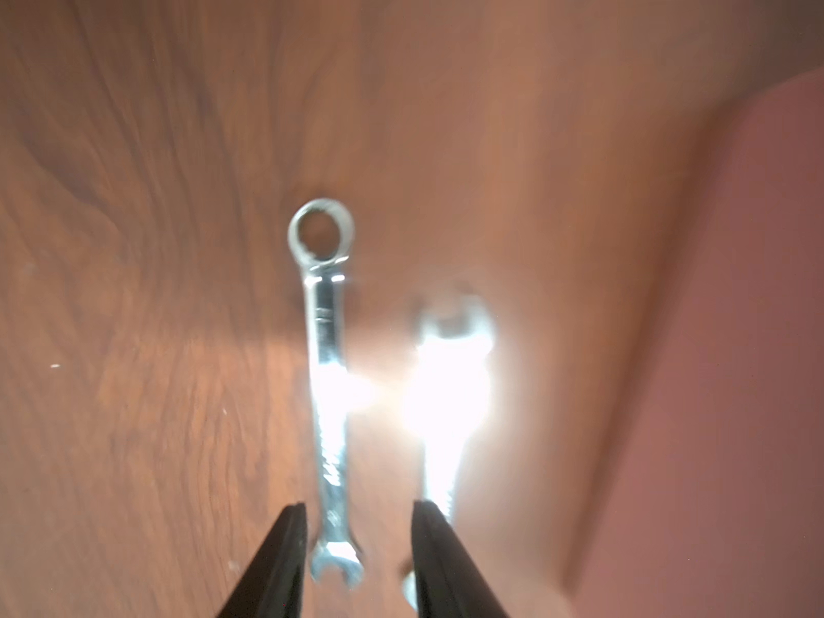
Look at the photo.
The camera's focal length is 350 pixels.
Prompt: How close are the fingertips to the wrench at (337, 552), distance-wise?
Response: Around 10.1 cm

